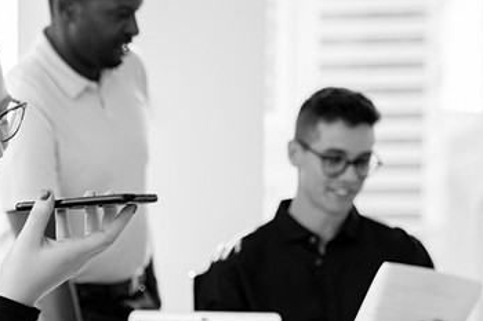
Work out how long the smartphone at x=93, y=201 is.
A: 0.15 m
B: 0.07 m
=> A
